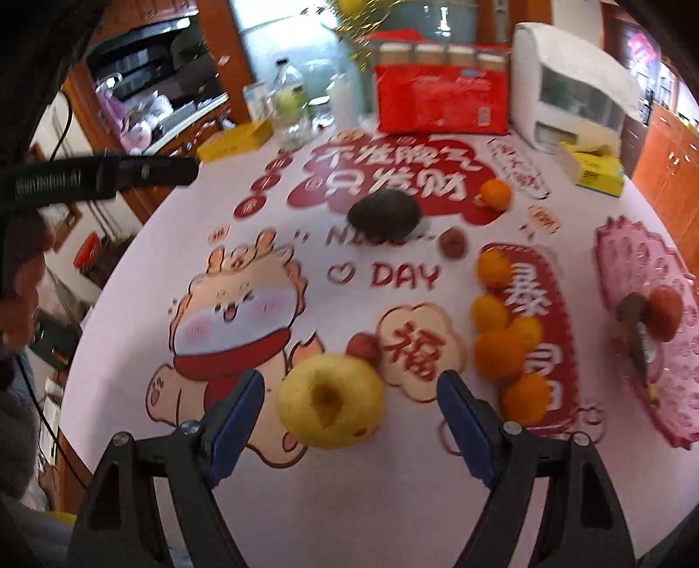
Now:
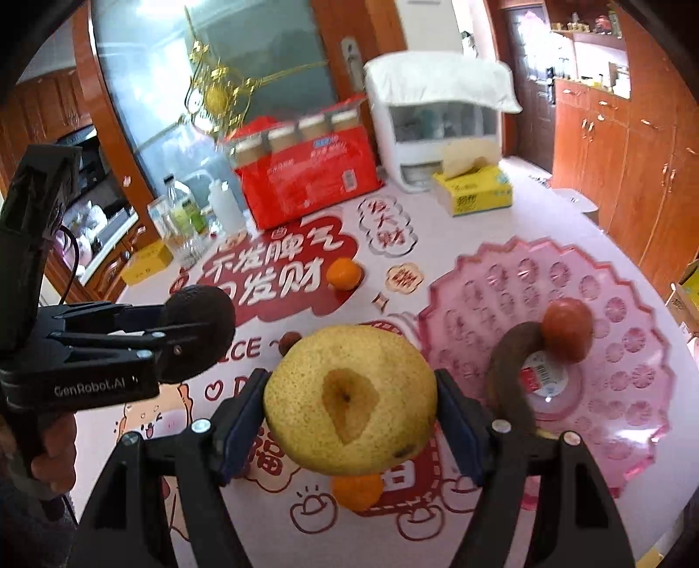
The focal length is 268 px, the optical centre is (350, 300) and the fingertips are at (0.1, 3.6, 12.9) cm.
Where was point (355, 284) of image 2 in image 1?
[505, 206]
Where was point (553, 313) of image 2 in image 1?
[661, 295]
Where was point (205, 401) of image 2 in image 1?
[326, 283]
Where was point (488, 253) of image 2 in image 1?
[625, 225]
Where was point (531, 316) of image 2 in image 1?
[640, 291]
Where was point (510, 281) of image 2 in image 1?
[632, 255]
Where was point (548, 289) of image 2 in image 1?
[652, 276]
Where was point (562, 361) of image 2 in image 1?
[655, 337]
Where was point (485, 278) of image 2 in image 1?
[620, 243]
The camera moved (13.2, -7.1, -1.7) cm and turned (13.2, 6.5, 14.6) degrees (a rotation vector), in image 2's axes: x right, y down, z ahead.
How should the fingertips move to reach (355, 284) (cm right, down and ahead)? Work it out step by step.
Same point in image 1: (505, 206)
Lens distortion: too large to triangulate
Estimated depth ~ 34.7 cm
Right of the camera = (x - centre x) * depth / focal length = (355 - 350) * 34.7 / 268 = 0.6 cm
Down from the camera = (y - centre y) * depth / focal length = (284 - 300) * 34.7 / 268 = -2.1 cm
From the fingertips = (right, down, depth) - fingertips = (0.6, -2.1, 34.7) - (0.1, 3.6, 12.9) = (0.5, -5.7, 21.8) cm
Is that point where the fingertips would close? no
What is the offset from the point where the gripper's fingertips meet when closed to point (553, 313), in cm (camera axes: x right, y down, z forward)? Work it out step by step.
Same point in image 1: (661, 295)
Lens distortion: too large to triangulate
Estimated depth ~ 20.0 cm
Right of the camera ~ 19.2 cm
Down from the camera ~ 1.2 cm
From the fingertips = (right, down, depth) - fingertips = (19.2, 1.2, 20.0) - (0.1, 3.6, 12.9) = (19.1, -2.4, 7.1) cm
Is that point where the fingertips would close? no
